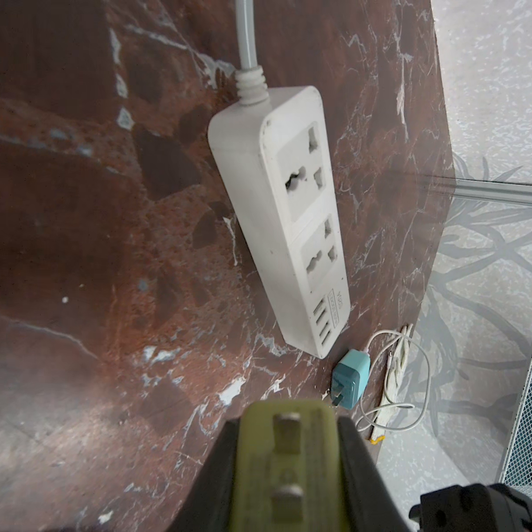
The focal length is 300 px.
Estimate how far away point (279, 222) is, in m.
0.139
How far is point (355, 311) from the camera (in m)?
0.335
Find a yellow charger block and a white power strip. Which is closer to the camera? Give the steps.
Yellow charger block: at (286, 464), depth ≈ 7.5 cm
White power strip: at (280, 221), depth ≈ 13.8 cm
Depths: 7.5 < 13.8
Closer: yellow charger block
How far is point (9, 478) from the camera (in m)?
0.101
